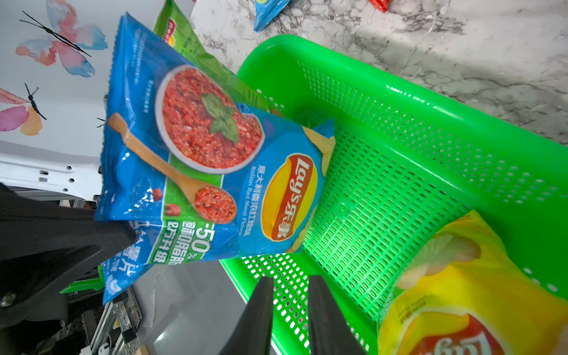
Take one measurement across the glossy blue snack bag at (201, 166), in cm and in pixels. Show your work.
True span ≈ 18.6 cm
Edges: (101, 156), (324, 180)
Span in pixels = √((324 − 101)² + (180 − 156)²) = 224 px
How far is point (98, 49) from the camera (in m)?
0.468
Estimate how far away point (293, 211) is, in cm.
20.6
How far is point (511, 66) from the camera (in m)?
0.198
